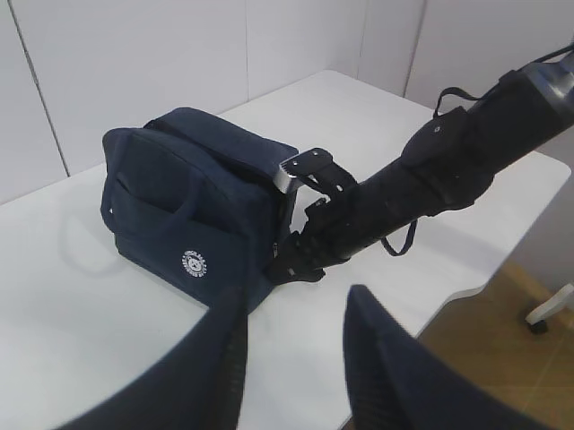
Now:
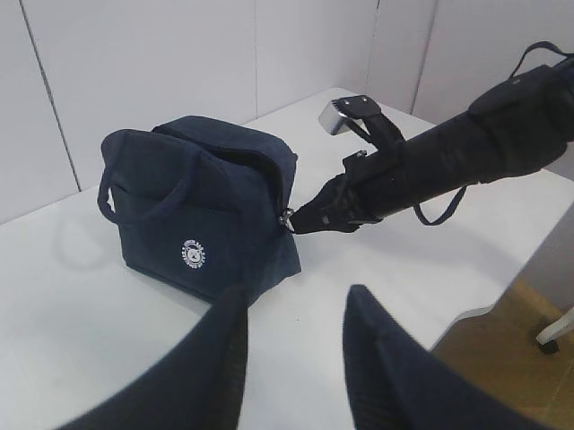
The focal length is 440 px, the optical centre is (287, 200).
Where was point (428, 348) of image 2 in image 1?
[418, 330]
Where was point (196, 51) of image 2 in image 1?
[185, 33]
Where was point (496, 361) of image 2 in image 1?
[486, 341]
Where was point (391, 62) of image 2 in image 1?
[383, 44]
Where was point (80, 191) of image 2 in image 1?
[69, 176]
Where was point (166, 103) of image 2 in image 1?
[155, 86]
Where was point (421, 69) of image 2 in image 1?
[414, 51]
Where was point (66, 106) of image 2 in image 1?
[52, 89]
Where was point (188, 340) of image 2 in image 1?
on the gripper
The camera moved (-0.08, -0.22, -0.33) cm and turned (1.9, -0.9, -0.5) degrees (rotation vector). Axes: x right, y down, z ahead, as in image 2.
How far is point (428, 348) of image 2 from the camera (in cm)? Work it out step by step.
Same point in image 1: (418, 330)
Lens distortion: small
With the camera's turn undone = (418, 330) rotated by (-1.9, 0.9, 0.5) degrees = (426, 348)
Disparity in x = 426 − 428 = -2 px, too small to triangulate
Depth by eye ≈ 53.0 cm
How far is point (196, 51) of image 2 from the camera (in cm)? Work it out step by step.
Same point in image 1: (185, 33)
Lens distortion: small
With the camera's turn undone = (185, 33) rotated by (-1.9, 0.9, 0.5) degrees = (195, 49)
Disparity in y = 49 − 51 = -2 px, too small to triangulate
Depth by eye ≈ 75.8 cm
